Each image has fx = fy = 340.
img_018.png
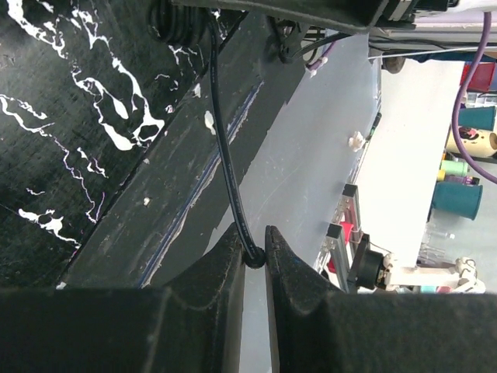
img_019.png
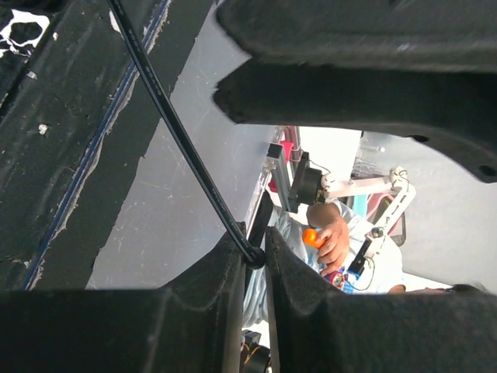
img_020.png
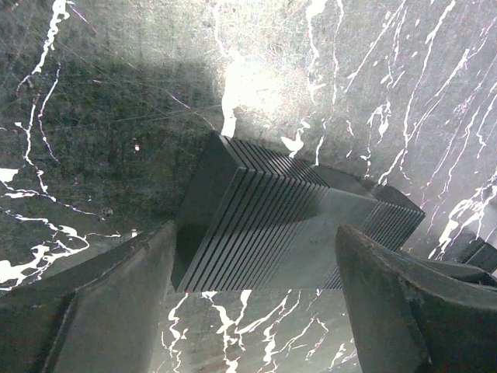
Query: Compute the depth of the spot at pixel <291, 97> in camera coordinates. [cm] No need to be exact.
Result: 15 cm.
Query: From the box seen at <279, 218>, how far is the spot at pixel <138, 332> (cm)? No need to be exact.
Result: 7 cm.
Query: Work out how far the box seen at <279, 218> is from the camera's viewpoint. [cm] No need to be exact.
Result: 14 cm.
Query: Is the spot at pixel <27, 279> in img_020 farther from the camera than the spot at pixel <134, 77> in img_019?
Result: No.
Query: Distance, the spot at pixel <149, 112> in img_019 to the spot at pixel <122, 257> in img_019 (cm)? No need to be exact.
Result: 13 cm.
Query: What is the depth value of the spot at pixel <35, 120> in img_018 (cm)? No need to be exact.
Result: 17 cm.
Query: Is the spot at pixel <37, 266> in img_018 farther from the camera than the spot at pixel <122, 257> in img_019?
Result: No.
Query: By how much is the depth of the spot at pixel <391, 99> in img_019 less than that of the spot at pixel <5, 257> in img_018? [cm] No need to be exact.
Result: 6 cm.
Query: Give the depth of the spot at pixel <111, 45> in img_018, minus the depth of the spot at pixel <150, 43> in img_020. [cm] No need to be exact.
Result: 9 cm.
